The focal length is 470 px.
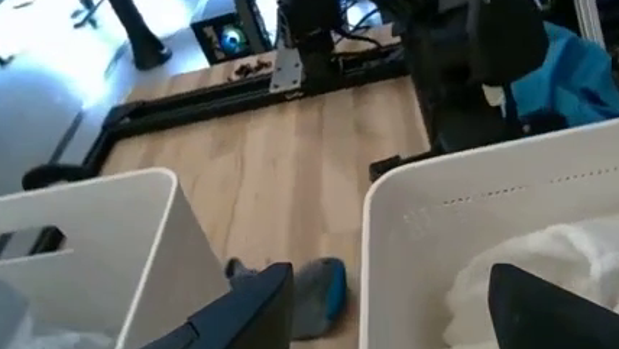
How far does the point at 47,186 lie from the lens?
717 millimetres

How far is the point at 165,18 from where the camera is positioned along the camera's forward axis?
3.446 metres

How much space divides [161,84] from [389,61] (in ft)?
1.454

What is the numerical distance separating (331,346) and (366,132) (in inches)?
12.20

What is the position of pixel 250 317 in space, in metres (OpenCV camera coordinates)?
(-0.009, 0.024, 0.076)

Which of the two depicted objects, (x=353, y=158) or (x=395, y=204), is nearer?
(x=395, y=204)

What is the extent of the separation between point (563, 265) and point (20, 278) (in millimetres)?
362

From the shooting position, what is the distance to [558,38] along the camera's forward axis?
0.537m

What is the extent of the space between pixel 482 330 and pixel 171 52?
3.063 metres

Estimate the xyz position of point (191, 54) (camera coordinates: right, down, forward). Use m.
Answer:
(-0.698, -0.713, 2.933)

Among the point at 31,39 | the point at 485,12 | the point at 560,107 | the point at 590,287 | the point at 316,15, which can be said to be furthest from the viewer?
the point at 31,39

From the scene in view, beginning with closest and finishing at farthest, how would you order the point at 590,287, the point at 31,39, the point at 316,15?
1. the point at 590,287
2. the point at 316,15
3. the point at 31,39

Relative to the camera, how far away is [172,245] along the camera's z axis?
26.3 cm

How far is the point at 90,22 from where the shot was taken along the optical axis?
3858 millimetres

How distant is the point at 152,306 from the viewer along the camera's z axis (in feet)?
0.754

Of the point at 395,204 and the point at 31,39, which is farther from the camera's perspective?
the point at 31,39

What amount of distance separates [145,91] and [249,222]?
46.1 centimetres

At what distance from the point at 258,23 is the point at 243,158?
4.885 feet

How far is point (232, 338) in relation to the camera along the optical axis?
2.71 inches

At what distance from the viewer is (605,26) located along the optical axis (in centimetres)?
65.2

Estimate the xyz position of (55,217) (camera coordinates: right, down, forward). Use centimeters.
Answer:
(-16.4, 2.9, 31.7)

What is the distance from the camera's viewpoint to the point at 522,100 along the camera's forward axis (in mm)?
500
